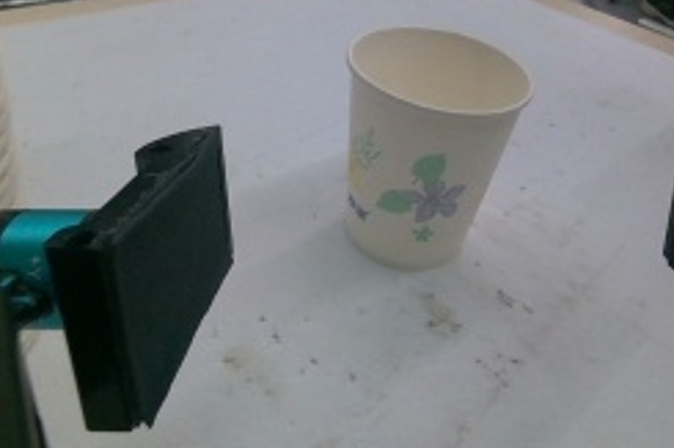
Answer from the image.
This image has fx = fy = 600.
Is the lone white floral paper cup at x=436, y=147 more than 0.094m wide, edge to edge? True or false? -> false
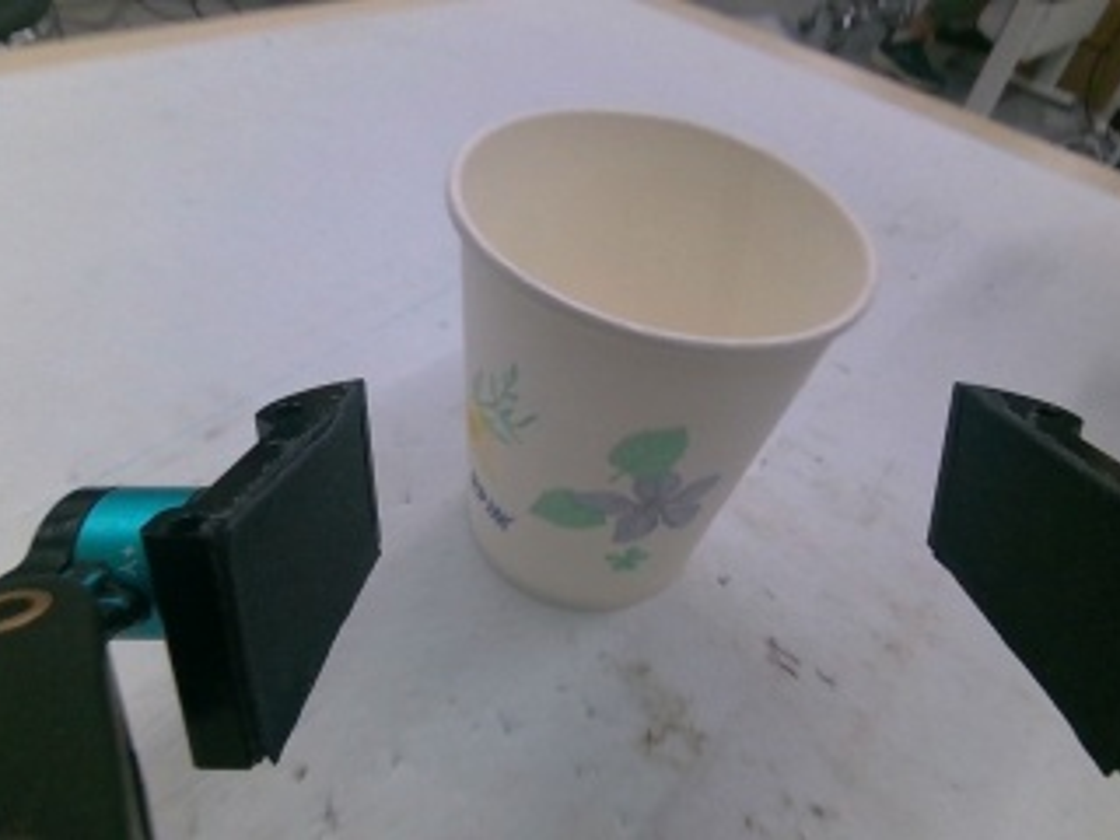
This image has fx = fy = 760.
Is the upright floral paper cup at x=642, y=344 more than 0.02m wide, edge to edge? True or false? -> true
